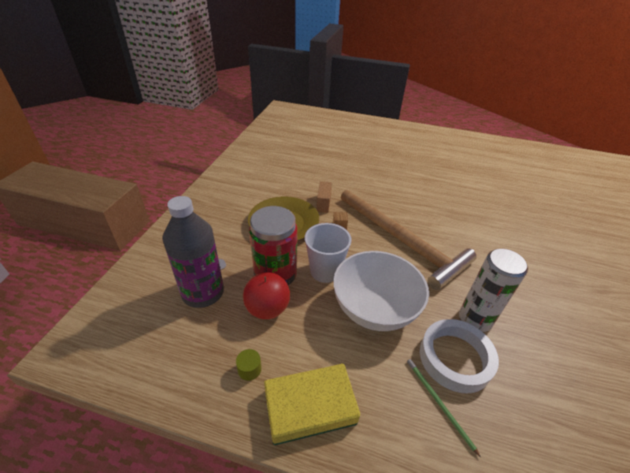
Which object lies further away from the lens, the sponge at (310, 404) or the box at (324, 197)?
The box is the farther one.
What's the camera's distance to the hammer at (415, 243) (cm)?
Its depth is about 67.5 cm.
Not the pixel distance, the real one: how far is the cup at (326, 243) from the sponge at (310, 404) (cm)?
The distance is about 27.4 cm.
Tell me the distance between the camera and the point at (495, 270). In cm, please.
It's 48.0 cm away.
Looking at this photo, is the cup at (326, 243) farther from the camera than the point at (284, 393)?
Yes
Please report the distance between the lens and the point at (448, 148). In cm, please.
Its depth is about 99.5 cm.
